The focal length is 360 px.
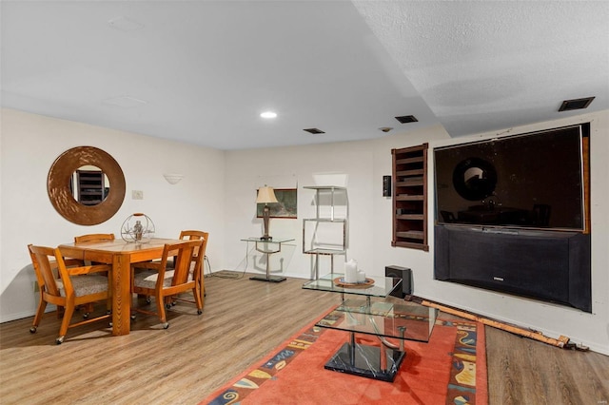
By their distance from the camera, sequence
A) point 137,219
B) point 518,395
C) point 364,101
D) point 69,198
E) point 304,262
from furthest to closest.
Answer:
1. point 304,262
2. point 137,219
3. point 69,198
4. point 364,101
5. point 518,395

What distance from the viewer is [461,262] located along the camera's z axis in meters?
4.14

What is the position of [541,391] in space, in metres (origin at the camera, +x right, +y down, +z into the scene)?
(1.56, 1.24, 2.34)

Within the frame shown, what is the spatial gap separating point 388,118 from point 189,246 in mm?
2606

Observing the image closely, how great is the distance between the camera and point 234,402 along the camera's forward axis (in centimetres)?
219

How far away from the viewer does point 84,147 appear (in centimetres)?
443

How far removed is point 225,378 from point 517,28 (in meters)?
2.71

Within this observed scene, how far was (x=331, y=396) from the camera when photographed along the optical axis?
2273mm

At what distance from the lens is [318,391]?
2.34 m

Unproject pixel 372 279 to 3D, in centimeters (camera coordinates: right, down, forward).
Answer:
(62, 70, 324)

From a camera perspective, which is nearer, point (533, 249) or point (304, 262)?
point (533, 249)

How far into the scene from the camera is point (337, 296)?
4.80 metres

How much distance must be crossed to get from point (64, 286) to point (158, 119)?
6.67ft

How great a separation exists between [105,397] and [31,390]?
0.54 metres

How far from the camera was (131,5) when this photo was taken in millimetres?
1780

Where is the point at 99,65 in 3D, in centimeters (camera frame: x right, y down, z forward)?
(-146, -98, 254)

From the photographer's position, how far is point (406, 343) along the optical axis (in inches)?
122

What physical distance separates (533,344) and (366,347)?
149cm

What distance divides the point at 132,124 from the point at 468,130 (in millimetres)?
3965

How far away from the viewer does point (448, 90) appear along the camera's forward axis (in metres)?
2.55

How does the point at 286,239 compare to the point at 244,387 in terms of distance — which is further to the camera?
the point at 286,239

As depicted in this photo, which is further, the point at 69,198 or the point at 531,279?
the point at 69,198

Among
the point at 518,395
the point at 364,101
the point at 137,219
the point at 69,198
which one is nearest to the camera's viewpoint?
the point at 518,395
